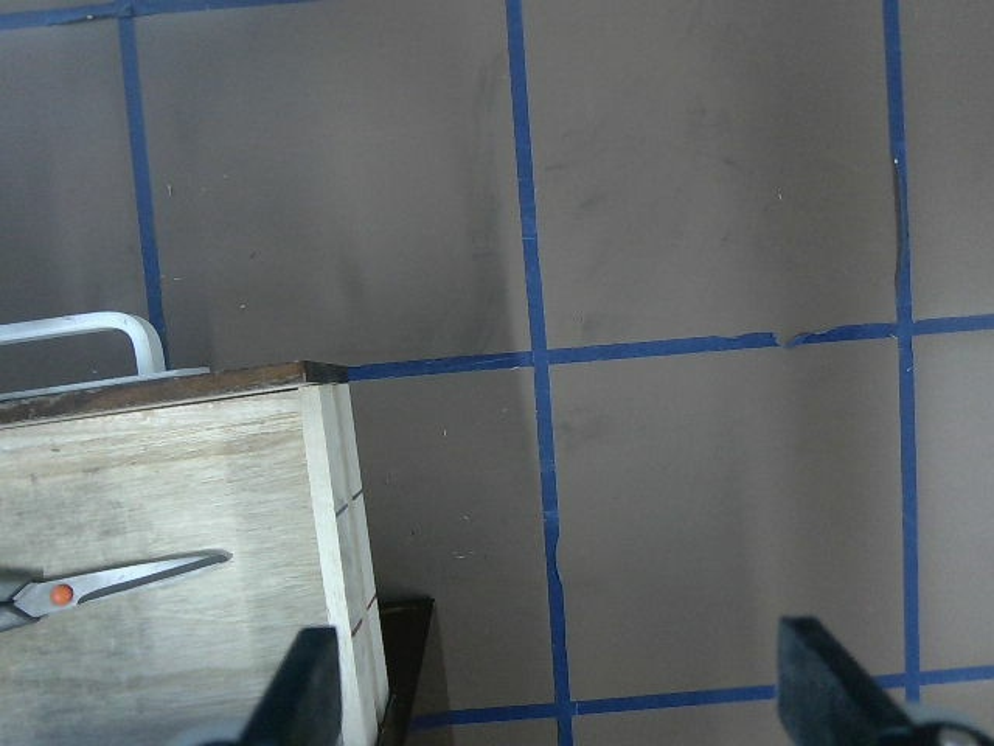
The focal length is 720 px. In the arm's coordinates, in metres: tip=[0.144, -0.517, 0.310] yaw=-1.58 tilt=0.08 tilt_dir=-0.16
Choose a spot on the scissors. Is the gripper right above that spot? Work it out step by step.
Scissors: pixel (28, 599)
Spot straight below the gripper: (517, 453)
Gap right in the image ≈ -0.242 m
Gap up in the image ≈ -0.049 m
Image right, in the arm's axes = (cos(yaw), sin(yaw)) = (cos(-1.58), sin(-1.58)) = (-0.009, -1.000)
Image up, in the arm's axes = (-sin(yaw), cos(yaw)) = (1.000, -0.009)
Move = gap right × image right + gap up × image up = -0.242 × (-0.009, -1.000) + (-0.049) × (1.000, -0.009) = (-0.047, 0.242) m
Goal = tip + move = (0.144, -0.517) + (-0.047, 0.242) = (0.097, -0.275) m
Distance to move = √((-0.047)² + 0.242²) = 0.247 m
Lined up (within 0.02 m)? 0.247 ≥ 0.02, so no
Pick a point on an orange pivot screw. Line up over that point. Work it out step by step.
Orange pivot screw: pixel (59, 594)
Spot straight below the gripper: (517, 453)
Gap right in the image ≈ -0.227 m
Gap up in the image ≈ -0.047 m
Image right, in the arm's axes = (cos(yaw), sin(yaw)) = (cos(-1.58), sin(-1.58)) = (-0.009, -1.000)
Image up, in the arm's axes = (-sin(yaw), cos(yaw)) = (1.000, -0.009)
Move = gap right × image right + gap up × image up = -0.227 × (-0.009, -1.000) + (-0.047) × (1.000, -0.009) = (-0.045, 0.227) m
Goal = tip + move = (0.144, -0.517) + (-0.045, 0.227) = (0.099, -0.290) m
Distance to move = √((-0.045)² + 0.227²) = 0.231 m
Lined up before the move (within 0.02 m)? 0.231 ≥ 0.02, so no
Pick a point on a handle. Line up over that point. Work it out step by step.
Handle: pixel (143, 334)
Spot straight below the gripper: (517, 453)
Gap right in the image ≈ -0.167 m
Gap up in the image ≈ 0.076 m
Image right, in the arm's axes = (cos(yaw), sin(yaw)) = (cos(-1.58), sin(-1.58)) = (-0.009, -1.000)
Image up, in the arm's axes = (-sin(yaw), cos(yaw)) = (1.000, -0.009)
Move = gap right × image right + gap up × image up = -0.167 × (-0.009, -1.000) + 0.076 × (1.000, -0.009) = (0.078, 0.166) m
Goal = tip + move = (0.144, -0.517) + (0.078, 0.166) = (0.222, -0.351) m
Distance to move = √(0.078² + 0.166²) = 0.183 m
Lined up before the move (within 0.02 m)? 0.183 ≥ 0.02, so no
